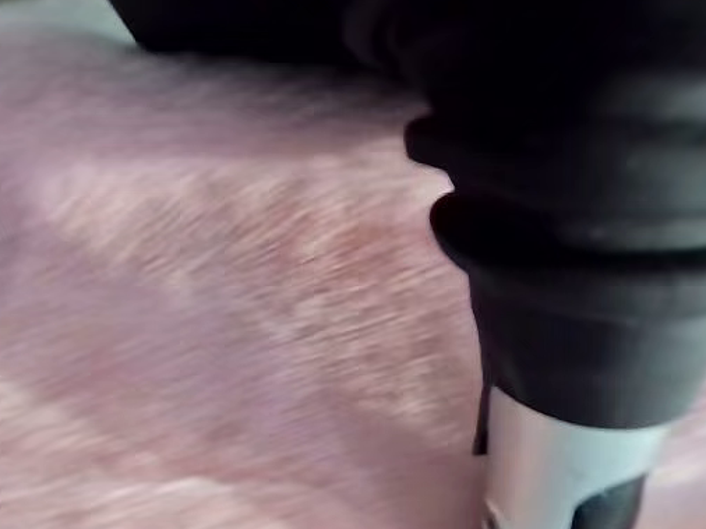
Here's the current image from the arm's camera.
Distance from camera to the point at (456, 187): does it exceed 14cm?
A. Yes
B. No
B
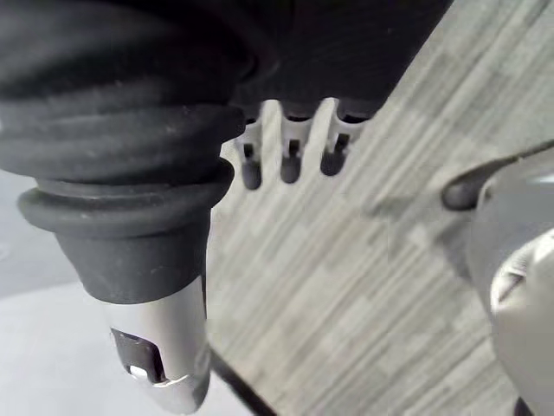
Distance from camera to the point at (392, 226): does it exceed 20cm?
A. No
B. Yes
B
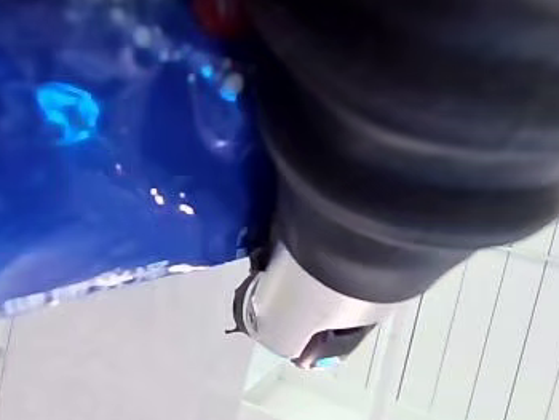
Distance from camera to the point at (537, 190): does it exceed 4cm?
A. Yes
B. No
A
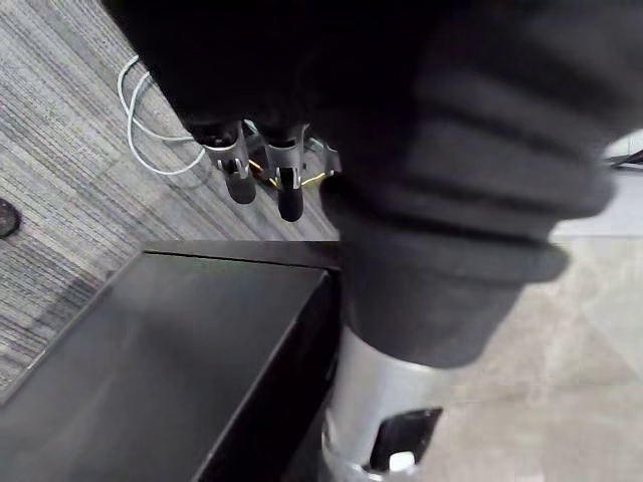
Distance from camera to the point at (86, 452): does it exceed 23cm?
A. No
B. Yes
A
